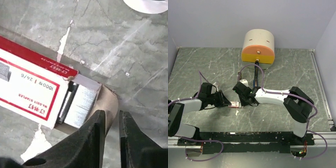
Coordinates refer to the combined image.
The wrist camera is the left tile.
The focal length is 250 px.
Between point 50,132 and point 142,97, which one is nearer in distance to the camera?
point 142,97

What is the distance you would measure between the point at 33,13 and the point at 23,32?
0.01 meters

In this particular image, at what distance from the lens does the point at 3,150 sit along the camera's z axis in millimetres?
198

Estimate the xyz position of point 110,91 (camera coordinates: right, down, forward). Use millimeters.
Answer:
(18, 5, 159)

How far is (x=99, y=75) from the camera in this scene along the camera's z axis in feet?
0.52

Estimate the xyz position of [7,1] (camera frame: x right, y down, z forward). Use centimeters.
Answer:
(-4.5, -4.9, 15.6)

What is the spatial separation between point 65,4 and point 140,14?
0.04m

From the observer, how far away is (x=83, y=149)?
0.09 meters

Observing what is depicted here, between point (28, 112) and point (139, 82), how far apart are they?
71mm

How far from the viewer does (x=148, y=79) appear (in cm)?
15.0

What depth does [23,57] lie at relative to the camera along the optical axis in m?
0.15

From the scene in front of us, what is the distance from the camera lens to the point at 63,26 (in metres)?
0.15

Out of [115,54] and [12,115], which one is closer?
[115,54]

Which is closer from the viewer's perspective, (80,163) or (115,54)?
(80,163)

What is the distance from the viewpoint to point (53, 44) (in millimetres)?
158

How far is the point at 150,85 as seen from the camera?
0.495 feet
